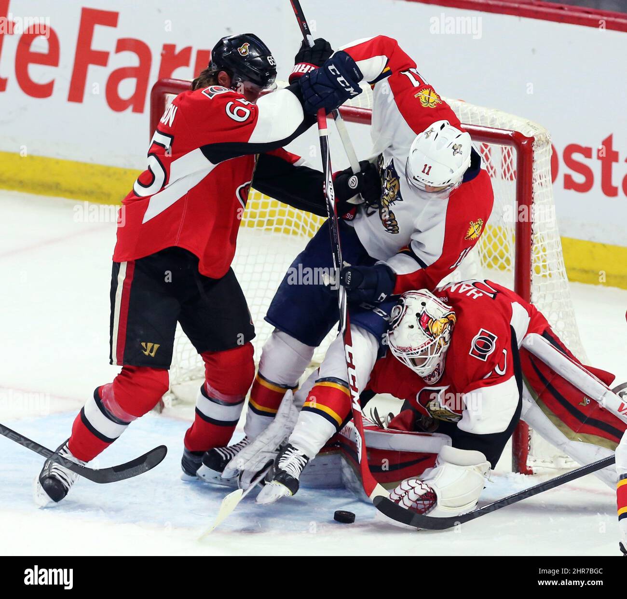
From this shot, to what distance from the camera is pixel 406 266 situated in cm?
615

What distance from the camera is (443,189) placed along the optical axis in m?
5.92

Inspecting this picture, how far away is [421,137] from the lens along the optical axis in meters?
5.89

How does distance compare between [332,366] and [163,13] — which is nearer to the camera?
[332,366]

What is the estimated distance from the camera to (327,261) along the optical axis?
649cm

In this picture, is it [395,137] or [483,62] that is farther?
[483,62]

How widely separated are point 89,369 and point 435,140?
2868 millimetres

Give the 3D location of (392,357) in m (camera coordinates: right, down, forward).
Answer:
(0.23, 0.16, 6.30)

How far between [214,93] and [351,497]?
143 cm

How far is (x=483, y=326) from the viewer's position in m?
5.95

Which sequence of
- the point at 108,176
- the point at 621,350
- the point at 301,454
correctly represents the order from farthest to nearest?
the point at 108,176 → the point at 621,350 → the point at 301,454

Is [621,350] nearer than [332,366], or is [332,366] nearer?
[332,366]

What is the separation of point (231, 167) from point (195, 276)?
1.09 feet

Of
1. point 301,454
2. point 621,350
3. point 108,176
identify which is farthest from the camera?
point 108,176

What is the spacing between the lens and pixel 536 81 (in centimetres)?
992

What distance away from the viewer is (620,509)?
16.6ft

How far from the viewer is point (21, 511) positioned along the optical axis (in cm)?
601

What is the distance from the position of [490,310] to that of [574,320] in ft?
5.64

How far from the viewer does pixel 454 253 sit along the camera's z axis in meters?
6.13

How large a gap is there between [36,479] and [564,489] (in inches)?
66.5

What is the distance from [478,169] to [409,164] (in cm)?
34

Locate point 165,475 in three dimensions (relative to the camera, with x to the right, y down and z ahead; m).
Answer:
(-0.45, 0.54, 6.71)

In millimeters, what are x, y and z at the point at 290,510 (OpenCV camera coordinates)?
(-67, 600, 6270)
